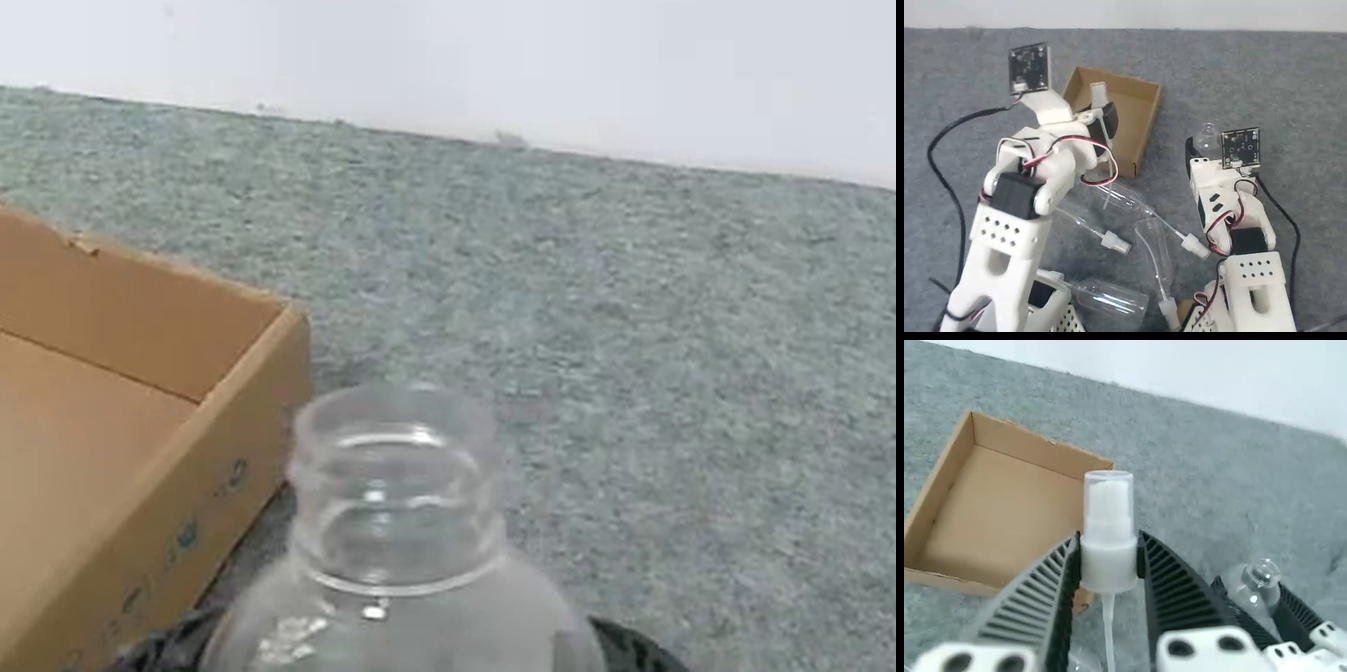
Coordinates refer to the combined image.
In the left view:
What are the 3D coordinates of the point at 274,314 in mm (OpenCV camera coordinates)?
(-44, -5, 275)

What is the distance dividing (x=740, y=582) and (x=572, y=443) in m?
0.062

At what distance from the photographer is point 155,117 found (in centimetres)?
43.3

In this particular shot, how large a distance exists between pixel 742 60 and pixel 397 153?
0.130 metres

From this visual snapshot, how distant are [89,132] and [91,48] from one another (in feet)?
0.132

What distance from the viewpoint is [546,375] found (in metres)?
0.329

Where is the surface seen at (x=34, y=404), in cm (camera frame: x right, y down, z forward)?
(-12.1, 2.0, 31.3)

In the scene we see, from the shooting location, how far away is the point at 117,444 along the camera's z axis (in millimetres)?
303

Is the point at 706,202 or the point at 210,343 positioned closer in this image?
the point at 210,343

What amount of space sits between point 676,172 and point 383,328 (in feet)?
0.461

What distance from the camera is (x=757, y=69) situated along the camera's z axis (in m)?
0.396

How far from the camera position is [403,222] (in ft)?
1.255

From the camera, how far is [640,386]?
32.8 cm

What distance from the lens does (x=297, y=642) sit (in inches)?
4.24

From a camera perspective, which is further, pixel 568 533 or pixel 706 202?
pixel 706 202

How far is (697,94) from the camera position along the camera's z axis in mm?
405

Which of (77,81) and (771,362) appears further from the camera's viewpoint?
(77,81)

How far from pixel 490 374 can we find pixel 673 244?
0.310 ft

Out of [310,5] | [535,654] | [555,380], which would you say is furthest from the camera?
[310,5]

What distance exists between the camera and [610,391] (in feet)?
1.070

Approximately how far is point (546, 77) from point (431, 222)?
0.253ft

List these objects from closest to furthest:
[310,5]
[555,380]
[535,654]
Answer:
[535,654]
[555,380]
[310,5]

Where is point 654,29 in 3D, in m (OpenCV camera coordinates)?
(0.074, -0.109, 0.394)
